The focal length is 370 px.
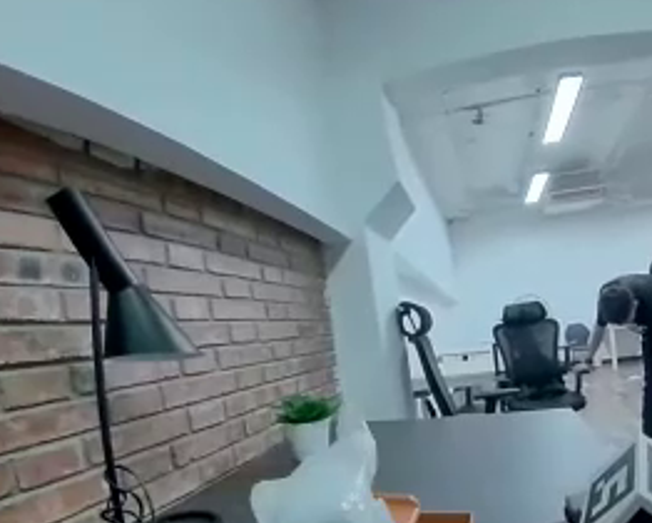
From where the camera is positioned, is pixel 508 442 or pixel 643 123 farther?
pixel 643 123

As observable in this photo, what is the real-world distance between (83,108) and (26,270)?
0.261 m

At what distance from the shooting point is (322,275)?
1544 mm

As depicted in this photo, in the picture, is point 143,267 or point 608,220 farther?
point 608,220

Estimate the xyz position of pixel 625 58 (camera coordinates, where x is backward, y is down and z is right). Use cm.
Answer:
(-148.4, -105.5, 138.1)

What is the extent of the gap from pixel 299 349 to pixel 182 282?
53.9 centimetres

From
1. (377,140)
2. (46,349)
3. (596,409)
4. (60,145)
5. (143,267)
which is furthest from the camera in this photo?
(596,409)

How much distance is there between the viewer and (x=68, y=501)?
16.90 inches

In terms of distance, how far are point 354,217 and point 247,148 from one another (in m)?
0.701

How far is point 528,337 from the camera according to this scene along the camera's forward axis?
2.653 m

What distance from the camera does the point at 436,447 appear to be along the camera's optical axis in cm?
77.5

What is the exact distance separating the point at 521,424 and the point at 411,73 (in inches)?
59.47

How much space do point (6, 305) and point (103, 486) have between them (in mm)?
326

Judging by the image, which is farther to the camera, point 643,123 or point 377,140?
point 643,123

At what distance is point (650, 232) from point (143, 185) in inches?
223.83

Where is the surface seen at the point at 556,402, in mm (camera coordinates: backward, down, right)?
(-2123, 870, 1547)

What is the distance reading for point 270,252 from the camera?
1.194 metres

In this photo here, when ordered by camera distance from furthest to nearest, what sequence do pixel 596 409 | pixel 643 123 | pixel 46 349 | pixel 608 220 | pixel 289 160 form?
pixel 608 220 > pixel 643 123 > pixel 596 409 > pixel 289 160 > pixel 46 349

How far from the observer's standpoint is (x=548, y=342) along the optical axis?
2596 mm

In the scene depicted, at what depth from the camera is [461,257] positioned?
483.9cm

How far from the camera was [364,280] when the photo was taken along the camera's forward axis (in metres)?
1.517

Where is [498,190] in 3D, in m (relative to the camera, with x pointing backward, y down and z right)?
(-4.858, -1.019, 2.276)

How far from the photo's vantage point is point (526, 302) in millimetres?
2742
